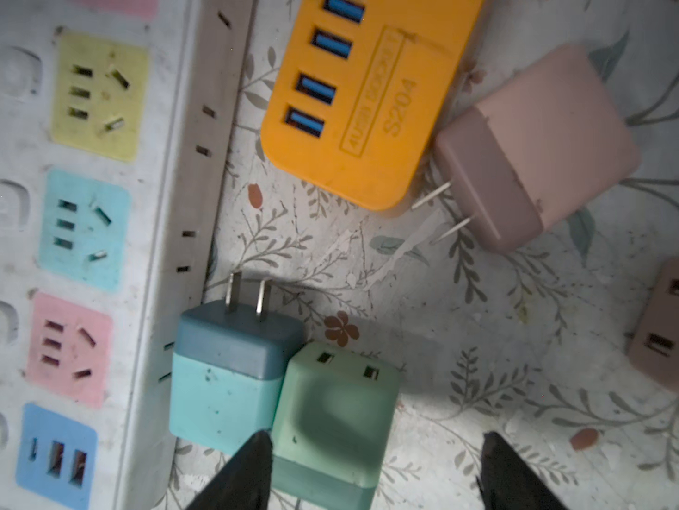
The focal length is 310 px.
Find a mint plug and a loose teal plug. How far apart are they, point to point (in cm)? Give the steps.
Mint plug: at (337, 413), depth: about 10.7 cm
Loose teal plug: at (225, 371), depth: about 10.9 cm
Gap across the image: about 4.1 cm
Depth gap = 10.9 - 10.7 = 0.2 cm
Distance = sqrt(gap across the image^2 + depth gap^2) = sqrt(4.1^2 + 0.2^2) = 4.1 cm
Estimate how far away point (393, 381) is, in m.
0.113
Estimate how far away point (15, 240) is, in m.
0.113
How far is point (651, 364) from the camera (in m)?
0.101
